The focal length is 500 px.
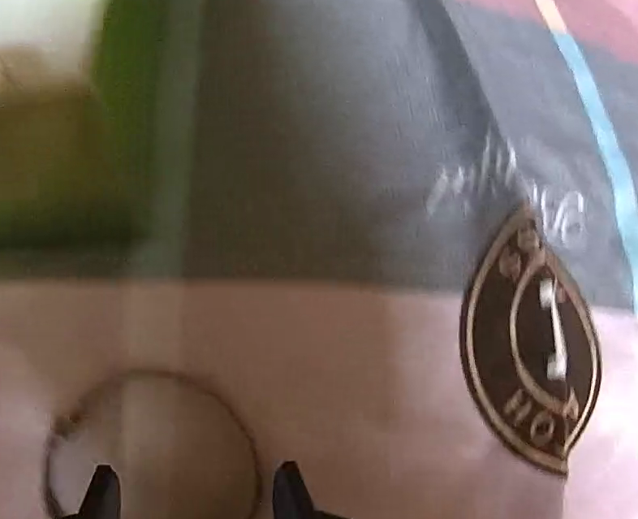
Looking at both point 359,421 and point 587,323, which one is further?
point 587,323

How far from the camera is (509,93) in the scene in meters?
0.199

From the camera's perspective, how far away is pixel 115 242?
0.452ft

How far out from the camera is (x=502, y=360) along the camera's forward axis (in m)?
0.144

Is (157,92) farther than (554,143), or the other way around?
(554,143)

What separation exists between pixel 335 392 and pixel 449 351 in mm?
39

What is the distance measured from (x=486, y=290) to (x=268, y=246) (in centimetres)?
7.0

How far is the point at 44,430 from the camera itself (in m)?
0.117

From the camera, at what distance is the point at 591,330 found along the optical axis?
16.3cm

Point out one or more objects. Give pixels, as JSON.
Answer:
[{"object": "bangle", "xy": [77, 422]}]

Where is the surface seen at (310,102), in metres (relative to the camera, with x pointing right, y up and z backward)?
(-0.001, 0.057, -0.175)

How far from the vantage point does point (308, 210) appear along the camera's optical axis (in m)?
0.157

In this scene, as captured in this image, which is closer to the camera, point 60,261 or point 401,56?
point 60,261

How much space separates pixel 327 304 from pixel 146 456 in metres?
0.067

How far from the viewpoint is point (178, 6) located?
0.617 ft

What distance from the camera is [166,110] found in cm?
16.4

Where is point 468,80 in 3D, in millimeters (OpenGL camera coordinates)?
(60, 69, -178)
